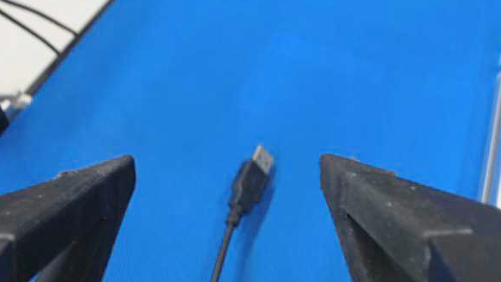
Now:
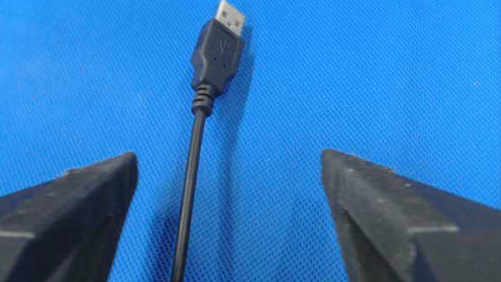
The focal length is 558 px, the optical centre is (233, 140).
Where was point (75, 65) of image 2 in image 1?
[147, 171]
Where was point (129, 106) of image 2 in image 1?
[181, 209]
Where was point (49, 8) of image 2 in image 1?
[134, 124]
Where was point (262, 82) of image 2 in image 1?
[277, 210]
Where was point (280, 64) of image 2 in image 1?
[292, 198]
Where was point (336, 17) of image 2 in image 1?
hidden
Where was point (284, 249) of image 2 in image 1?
out of view
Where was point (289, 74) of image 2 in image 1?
[297, 207]
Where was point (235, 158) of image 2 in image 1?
[249, 262]
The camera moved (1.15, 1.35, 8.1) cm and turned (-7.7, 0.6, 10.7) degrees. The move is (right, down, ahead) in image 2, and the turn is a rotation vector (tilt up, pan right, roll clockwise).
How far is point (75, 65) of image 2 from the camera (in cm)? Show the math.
Match in image 1: (147, 171)
Lens distortion: small
Without the rotation = (147, 171) rotated by (7.7, -0.6, -10.7) degrees = (141, 112)
Disparity in x = 141 - 75 = 66 px
Pixels from centre = 141 - 233 = -92 px
Depth = (focal length * move right - pixels from centre * move ahead) / disparity = (558 * 1.15 - (-92) * 8.1) / 66 = (641.7 - (-745.2)) / 66 = 1386.9 / 66 = 21.0 cm
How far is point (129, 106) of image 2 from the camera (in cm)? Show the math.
Match in image 1: (181, 209)
Lens distortion: small
Without the rotation = (181, 209) rotated by (7.7, -0.6, -10.7) degrees = (182, 143)
Disparity in x = 182 - 129 = 53 px
Pixels from centre = 182 - 233 = -51 px
Depth = (focal length * move right - pixels from centre * move ahead) / disparity = (558 * 1.15 - (-51) * 8.1) / 53 = (641.7 - (-413.1)) / 53 = 1054.8 / 53 = 19.9 cm
